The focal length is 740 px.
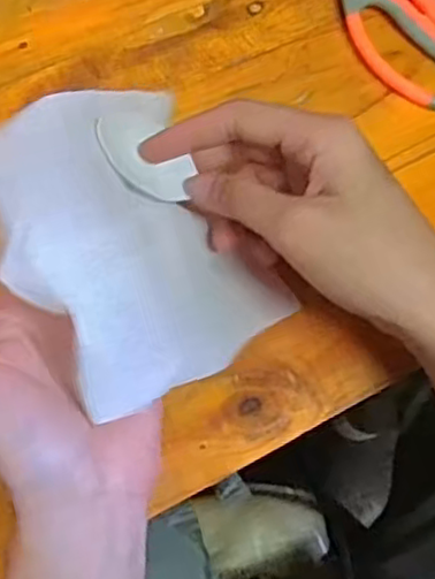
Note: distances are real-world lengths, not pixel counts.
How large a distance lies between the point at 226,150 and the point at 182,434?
4.84 inches

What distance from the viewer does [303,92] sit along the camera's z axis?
0.373 m

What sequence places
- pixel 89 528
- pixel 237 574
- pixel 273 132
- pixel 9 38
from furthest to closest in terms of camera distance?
pixel 237 574
pixel 9 38
pixel 273 132
pixel 89 528

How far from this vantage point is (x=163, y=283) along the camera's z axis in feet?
0.967

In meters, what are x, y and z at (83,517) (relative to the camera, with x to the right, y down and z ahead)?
(-0.046, 0.077, 0.263)

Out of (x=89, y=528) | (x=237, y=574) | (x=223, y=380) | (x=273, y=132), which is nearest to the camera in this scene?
(x=89, y=528)

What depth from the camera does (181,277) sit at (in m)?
0.302

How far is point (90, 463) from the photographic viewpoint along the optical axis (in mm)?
266

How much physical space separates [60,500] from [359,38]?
26.3 cm

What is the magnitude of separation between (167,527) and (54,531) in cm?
26.1

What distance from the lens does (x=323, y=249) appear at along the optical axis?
0.272 meters

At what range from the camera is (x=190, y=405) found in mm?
330

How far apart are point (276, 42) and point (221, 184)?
0.125 m

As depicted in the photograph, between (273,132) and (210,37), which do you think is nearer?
(273,132)

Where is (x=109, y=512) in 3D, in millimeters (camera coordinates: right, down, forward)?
(-38, 77, 268)

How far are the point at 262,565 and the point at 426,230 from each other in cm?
39.0

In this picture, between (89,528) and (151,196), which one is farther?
(151,196)

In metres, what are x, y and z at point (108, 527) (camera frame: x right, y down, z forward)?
(-0.038, 0.081, 0.267)

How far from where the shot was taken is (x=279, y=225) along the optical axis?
274 mm

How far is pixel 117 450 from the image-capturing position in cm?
27.6

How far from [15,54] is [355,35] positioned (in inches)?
6.95

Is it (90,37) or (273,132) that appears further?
(90,37)

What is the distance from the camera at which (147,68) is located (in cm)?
37.1
